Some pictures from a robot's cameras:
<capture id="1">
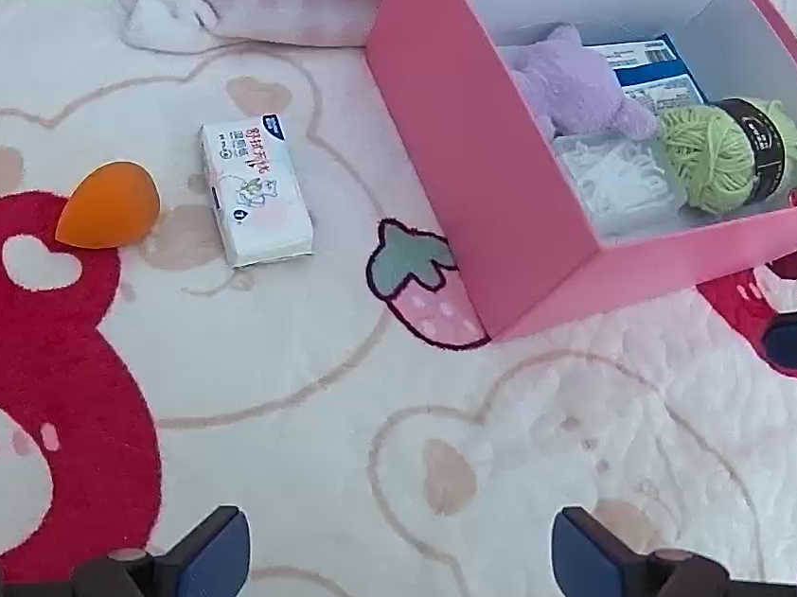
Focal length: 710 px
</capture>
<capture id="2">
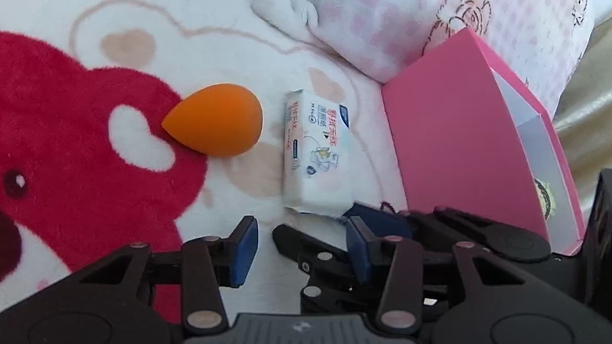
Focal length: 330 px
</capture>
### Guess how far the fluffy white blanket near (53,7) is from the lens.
The camera sees the fluffy white blanket near (53,7) at a depth of 144 mm.

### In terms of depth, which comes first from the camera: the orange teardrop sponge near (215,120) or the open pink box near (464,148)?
Between the orange teardrop sponge near (215,120) and the open pink box near (464,148), the lens is nearest to the orange teardrop sponge.

